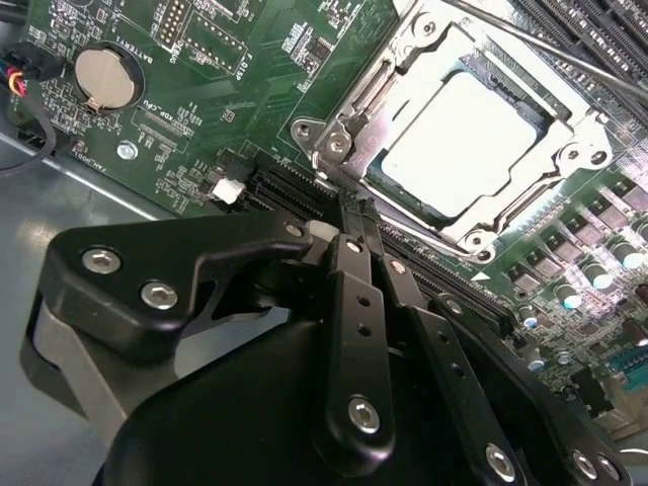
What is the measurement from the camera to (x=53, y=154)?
0.15m

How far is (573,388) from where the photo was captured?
21.7 cm

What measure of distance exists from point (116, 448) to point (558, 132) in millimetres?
151

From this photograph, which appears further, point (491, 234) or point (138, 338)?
point (491, 234)

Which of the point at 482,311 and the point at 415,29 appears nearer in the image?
the point at 415,29

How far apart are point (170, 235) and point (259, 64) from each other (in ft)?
0.26

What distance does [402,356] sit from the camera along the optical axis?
0.09 meters

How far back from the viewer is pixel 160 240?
0.08 m

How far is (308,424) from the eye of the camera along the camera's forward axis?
6.5cm

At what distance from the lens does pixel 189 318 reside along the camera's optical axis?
0.07 m

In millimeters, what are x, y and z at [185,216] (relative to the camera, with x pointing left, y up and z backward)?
(58, 11, -172)

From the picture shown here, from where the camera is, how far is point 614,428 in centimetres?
19.8

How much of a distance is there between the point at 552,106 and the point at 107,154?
16.6cm

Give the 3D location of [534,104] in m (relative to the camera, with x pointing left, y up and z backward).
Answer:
(-0.071, 0.046, -0.134)

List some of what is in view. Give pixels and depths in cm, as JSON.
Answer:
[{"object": "round coin battery", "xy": [106, 79], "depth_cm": 13.5}, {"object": "cpu", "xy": [467, 137], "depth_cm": 13.7}, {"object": "thin lever", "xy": [537, 46], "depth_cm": 12.6}, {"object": "cover", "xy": [568, 152], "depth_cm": 14.0}]

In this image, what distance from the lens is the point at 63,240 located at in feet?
0.23

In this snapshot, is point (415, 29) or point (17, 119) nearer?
point (415, 29)

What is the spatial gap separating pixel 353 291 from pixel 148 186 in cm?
11.1
